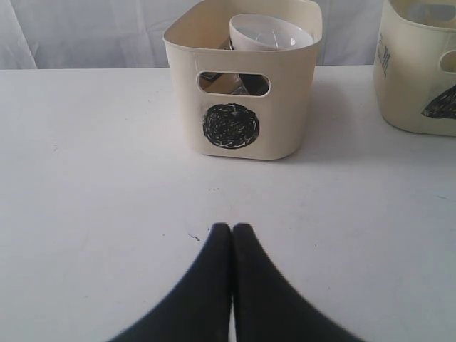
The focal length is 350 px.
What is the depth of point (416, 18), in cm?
53.8
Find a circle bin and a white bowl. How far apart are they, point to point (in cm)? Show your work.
Circle bin: at (226, 125), depth ≈ 40.5 cm
White bowl: at (254, 32), depth ≈ 47.9 cm
Offset across the image ≈ 13.7 cm
Depth offset = 47.9 - 40.5 = 7.4 cm
Straight-line distance = √(offset across the image² + depth offset²) = √(13.7² + 7.4²) = 15.6 cm
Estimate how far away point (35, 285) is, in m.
0.296
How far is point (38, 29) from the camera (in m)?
0.729
